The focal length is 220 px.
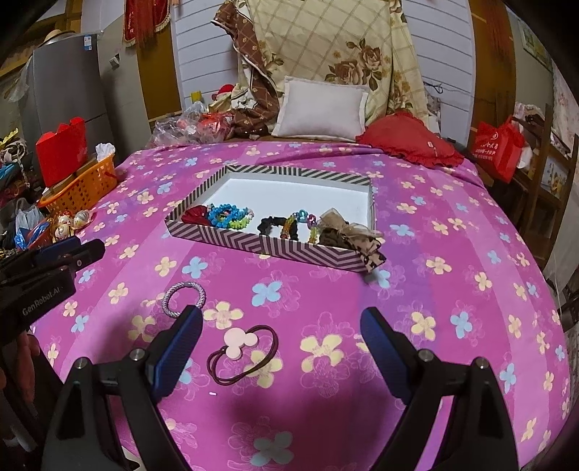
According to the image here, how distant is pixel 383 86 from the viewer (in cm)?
73.3

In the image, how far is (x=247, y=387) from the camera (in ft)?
0.587

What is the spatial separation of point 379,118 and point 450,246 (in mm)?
824

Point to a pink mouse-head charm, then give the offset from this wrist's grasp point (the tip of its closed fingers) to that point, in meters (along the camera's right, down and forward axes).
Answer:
(236, 338), offset (-0.045, 0.056, 0.080)

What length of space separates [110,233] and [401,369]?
544 millimetres

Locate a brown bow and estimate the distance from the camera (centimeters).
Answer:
(343, 232), 27.0 centimeters

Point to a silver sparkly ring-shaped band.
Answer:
(184, 297)

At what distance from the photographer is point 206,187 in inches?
17.03

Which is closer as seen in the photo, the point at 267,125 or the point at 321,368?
the point at 321,368

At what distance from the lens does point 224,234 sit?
0.307 m

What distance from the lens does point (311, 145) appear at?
0.646 m

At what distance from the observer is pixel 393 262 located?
284 millimetres

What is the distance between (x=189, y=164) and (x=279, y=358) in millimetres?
638

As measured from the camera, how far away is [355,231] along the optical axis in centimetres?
25.2

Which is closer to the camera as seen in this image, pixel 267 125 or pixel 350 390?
pixel 350 390

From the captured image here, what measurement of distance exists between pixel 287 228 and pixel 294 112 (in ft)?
2.599

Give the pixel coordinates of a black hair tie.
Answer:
(269, 223)

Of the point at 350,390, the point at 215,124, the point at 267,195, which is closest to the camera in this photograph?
the point at 350,390

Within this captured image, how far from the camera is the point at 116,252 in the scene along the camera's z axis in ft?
1.114

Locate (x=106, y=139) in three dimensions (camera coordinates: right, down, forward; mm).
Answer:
(-1192, -748, 1042)

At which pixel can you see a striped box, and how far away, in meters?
[267, 244], 0.291 meters

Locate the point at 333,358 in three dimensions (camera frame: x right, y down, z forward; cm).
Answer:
(5.4, 11.0, 19.5)
